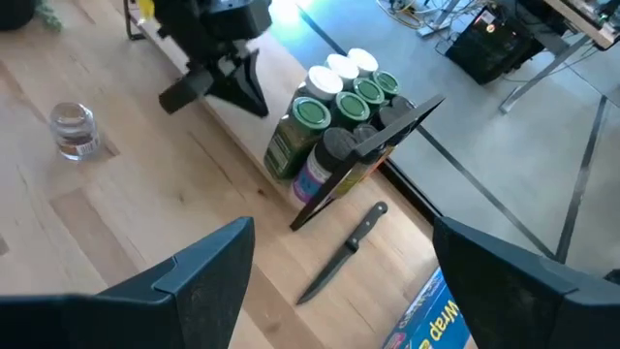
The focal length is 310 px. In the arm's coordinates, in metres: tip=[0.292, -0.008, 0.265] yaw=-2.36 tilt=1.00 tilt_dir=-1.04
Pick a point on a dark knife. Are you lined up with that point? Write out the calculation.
Dark knife: pixel (341, 256)
Spot straight below the gripper: (229, 333)
Error right in the image ≈ 0.133 m
Error up in the image ≈ 0.100 m
Image right, in the arm's axes = (cos(yaw), sin(yaw)) = (cos(-2.36), sin(-2.36)) = (-0.710, -0.704)
Image up, in the arm's axes = (-sin(yaw), cos(yaw)) = (0.704, -0.710)
Move = error right × image right + error up × image up = 0.133 × (-0.710, -0.704) + 0.100 × (0.704, -0.710) = (-0.024, -0.165) m
New position = tip + move = (0.292, -0.008) + (-0.024, -0.165) = (0.268, -0.173) m
Distance to move = √((-0.024)² + (-0.165)²) = 0.167 m
Lined up (within 0.02 m)? 0.167 ≥ 0.02, so no
